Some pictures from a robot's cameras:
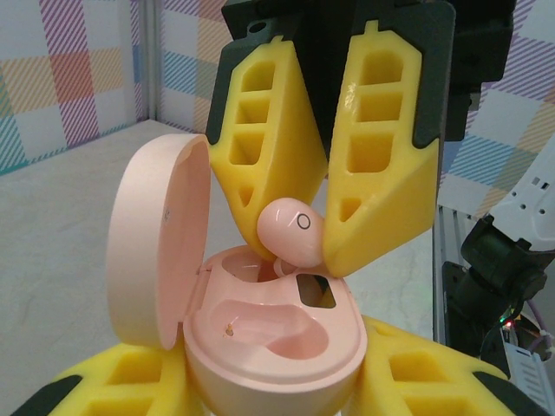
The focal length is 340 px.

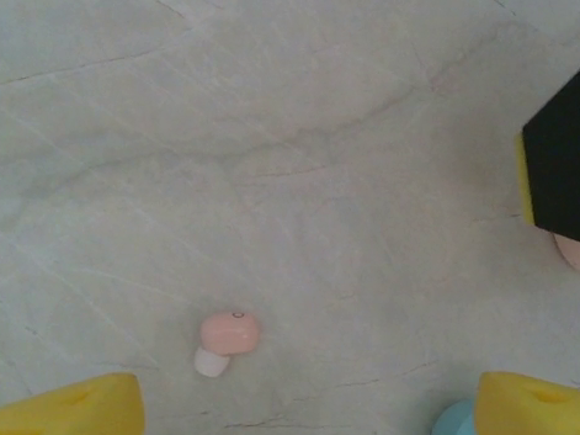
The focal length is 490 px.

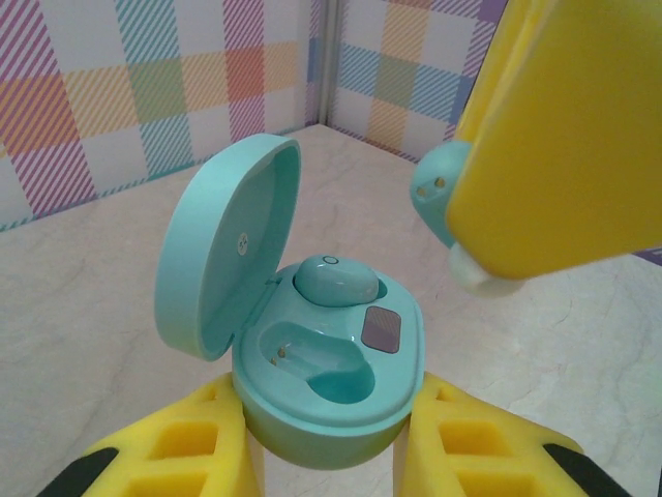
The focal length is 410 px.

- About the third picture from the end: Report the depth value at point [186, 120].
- 35.0 inches.
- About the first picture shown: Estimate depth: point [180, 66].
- I'd say 32.5 inches.
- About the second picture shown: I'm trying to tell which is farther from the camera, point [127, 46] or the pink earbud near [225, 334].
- The farther one is point [127, 46].
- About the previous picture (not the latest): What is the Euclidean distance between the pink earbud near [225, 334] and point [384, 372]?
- I get 2.7 inches.
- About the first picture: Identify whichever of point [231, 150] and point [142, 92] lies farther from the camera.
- Point [142, 92], by depth.
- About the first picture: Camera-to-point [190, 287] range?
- 3.2 inches from the camera.
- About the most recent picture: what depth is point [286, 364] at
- Depth: 3.2 inches.
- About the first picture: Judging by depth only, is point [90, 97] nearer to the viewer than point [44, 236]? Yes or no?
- No
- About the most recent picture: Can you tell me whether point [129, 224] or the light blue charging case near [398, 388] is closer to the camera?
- The light blue charging case near [398, 388], by the look of it.
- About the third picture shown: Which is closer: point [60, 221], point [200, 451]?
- It looks like point [200, 451] is nearer.
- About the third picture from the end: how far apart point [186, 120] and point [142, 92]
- Somewhere around 4.9 inches.
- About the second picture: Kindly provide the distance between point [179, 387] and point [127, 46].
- About 5.5 inches apart.
